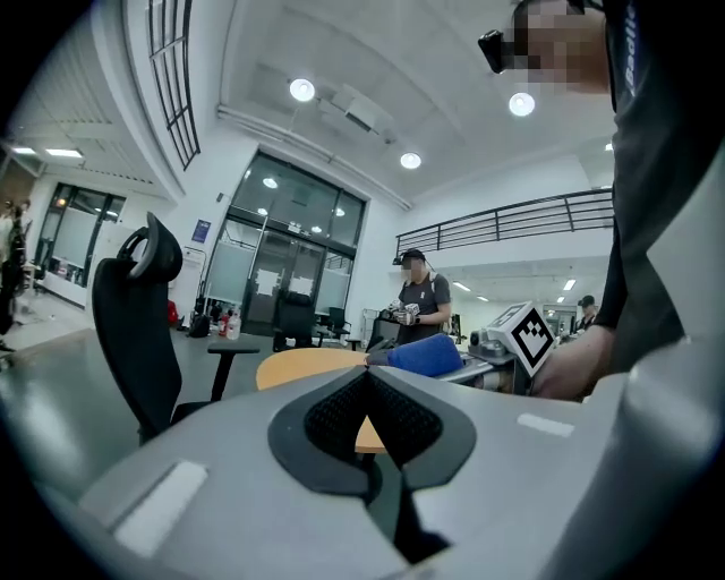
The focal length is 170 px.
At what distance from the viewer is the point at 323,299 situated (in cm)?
440.3

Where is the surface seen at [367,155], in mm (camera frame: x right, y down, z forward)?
(78, -3686, 4232)

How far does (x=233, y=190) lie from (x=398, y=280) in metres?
5.035

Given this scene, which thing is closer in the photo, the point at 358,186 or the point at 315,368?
the point at 315,368

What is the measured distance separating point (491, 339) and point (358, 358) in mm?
1087

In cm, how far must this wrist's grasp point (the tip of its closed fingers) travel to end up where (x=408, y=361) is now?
10.0

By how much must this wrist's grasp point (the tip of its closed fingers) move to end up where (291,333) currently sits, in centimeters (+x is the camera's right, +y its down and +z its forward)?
(-94.1, 58.4, 192.5)

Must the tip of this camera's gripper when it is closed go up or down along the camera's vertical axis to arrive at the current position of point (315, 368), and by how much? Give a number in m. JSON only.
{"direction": "down", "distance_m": 0.398}

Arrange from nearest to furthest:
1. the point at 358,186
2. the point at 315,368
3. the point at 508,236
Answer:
1. the point at 315,368
2. the point at 508,236
3. the point at 358,186

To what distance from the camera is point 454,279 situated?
452.8cm

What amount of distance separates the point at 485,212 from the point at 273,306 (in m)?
5.183

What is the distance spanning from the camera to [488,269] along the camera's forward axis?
123.55 inches

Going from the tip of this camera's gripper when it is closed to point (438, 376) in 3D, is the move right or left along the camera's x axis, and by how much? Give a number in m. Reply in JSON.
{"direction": "right", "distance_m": 0.077}

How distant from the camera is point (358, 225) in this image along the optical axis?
16.629 feet

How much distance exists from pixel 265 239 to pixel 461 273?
4.713m

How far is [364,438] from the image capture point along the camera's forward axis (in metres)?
0.384

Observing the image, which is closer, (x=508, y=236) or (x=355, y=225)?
(x=508, y=236)

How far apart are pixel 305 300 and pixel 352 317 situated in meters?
2.350

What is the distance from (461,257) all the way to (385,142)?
350.3 cm

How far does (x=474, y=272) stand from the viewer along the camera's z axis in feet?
11.695

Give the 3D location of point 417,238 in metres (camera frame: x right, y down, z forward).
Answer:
(1.518, -1.314, 4.726)

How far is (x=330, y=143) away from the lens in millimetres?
3746

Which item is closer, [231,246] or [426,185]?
[231,246]

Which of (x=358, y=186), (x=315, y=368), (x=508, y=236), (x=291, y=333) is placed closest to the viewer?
(x=315, y=368)

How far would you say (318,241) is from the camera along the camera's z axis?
4.245 m

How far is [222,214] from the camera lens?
2.764 m

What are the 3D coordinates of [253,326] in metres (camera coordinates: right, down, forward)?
(-2.484, 0.959, 3.348)
